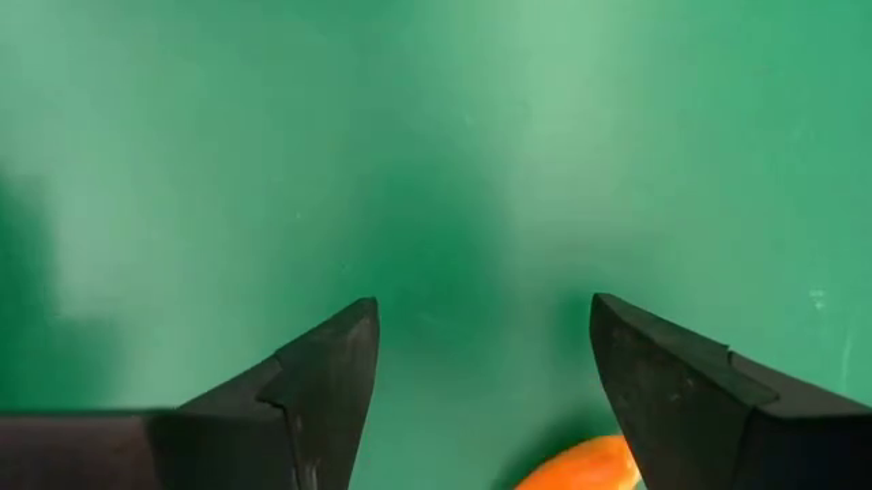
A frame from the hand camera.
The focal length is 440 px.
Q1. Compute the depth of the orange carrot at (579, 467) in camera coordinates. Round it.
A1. 0.11 meters.

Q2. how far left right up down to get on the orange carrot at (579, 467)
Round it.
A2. Right 0.03 meters / down 0.04 meters.

